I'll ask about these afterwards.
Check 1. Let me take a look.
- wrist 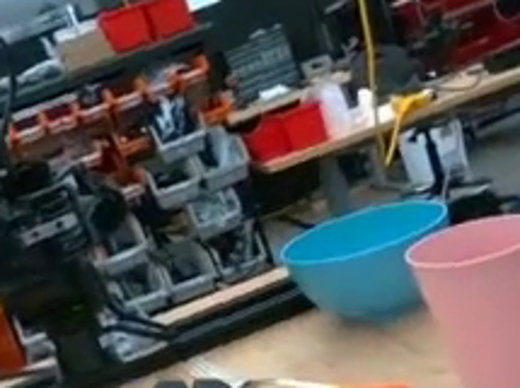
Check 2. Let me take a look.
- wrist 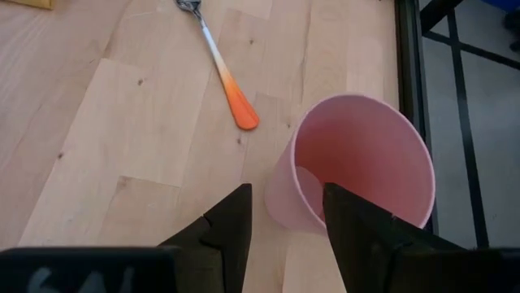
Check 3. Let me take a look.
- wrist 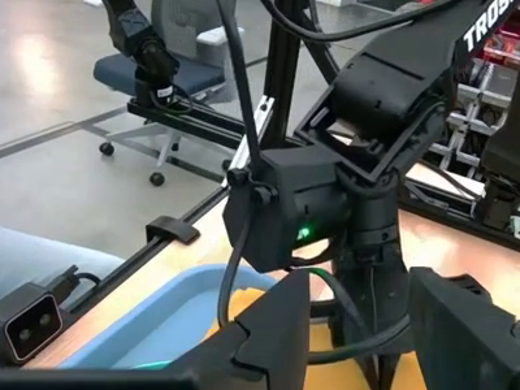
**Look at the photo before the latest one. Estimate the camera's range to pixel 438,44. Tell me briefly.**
The depth is 1.62 meters.

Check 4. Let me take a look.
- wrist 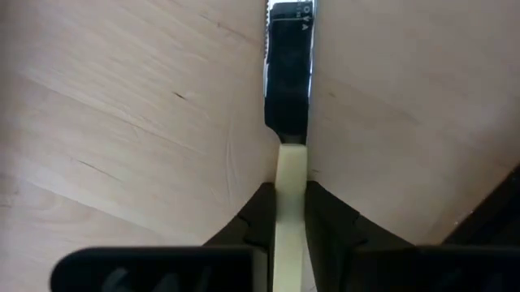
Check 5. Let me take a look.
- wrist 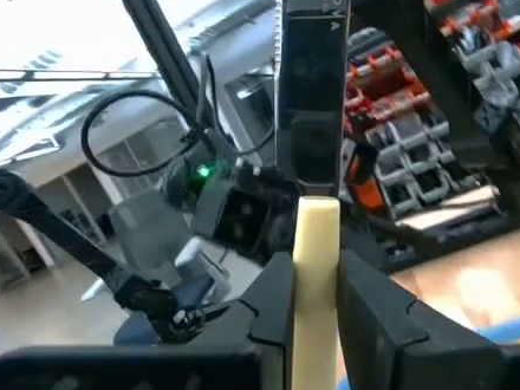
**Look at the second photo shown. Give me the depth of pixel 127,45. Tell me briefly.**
The depth is 0.24 meters.

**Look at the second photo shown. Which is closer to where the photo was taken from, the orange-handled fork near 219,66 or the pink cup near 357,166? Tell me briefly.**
The pink cup is nearer the lens.

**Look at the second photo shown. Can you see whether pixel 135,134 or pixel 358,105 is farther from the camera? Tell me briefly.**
Pixel 135,134 sits farther back.

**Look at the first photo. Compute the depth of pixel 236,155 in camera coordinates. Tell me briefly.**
About 2.36 meters.

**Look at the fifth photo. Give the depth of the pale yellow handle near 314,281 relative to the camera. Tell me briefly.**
Looks like 0.09 meters.

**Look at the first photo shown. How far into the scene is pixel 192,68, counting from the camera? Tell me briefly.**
The camera is 2.36 meters from pixel 192,68.

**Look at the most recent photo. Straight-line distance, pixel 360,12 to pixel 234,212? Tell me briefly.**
approx 0.32 meters

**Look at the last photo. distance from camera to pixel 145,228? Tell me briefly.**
Close to 2.16 meters.

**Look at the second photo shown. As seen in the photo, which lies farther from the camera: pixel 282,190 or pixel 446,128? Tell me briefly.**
Pixel 446,128 sits farther back.

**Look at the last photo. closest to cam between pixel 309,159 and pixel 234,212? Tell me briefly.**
Pixel 309,159 is nearer.

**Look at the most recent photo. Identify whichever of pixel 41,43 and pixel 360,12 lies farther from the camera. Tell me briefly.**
That would be pixel 41,43.

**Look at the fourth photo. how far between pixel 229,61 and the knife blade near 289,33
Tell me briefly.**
0.02 meters

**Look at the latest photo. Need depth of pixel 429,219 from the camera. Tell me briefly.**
Estimated at 0.64 meters.

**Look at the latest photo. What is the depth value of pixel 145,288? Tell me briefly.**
Around 0.66 meters.

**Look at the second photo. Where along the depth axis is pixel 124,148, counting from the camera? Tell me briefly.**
It's 0.21 meters away.

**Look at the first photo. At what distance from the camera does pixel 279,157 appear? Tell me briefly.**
Pixel 279,157 sits about 2.45 meters away.

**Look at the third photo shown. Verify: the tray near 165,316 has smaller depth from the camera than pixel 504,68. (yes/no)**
yes

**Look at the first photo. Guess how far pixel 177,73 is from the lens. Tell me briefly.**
That's 2.34 meters.

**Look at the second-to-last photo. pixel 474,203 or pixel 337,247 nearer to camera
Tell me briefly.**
Pixel 337,247 is closest.

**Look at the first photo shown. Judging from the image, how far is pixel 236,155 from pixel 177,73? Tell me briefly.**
Just about 0.30 meters.

